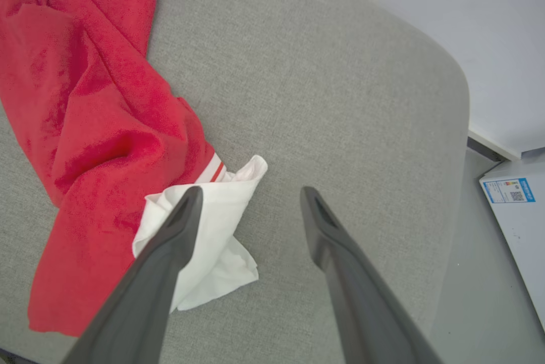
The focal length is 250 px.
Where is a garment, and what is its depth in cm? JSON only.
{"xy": [98, 131], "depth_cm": 16.9}
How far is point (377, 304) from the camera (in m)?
0.060
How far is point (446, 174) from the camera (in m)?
0.298
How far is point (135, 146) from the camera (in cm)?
17.5
